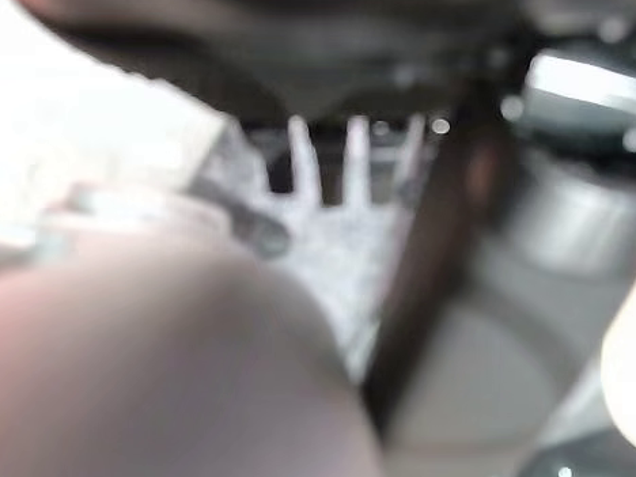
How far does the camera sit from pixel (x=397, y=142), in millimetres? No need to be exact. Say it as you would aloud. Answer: One hundred twenty millimetres
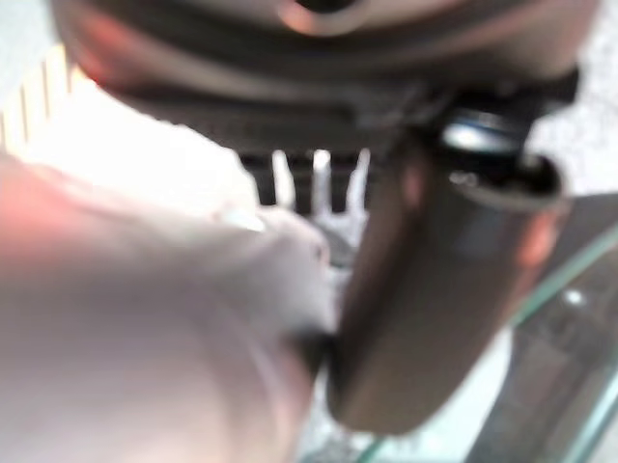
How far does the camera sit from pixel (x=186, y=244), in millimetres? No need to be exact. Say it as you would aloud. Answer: One hundred six millimetres
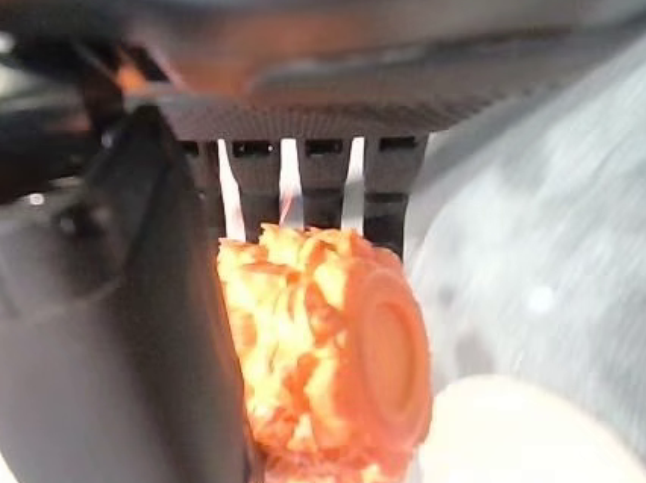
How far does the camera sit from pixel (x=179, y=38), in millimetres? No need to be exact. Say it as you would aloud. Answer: Fifty-one millimetres
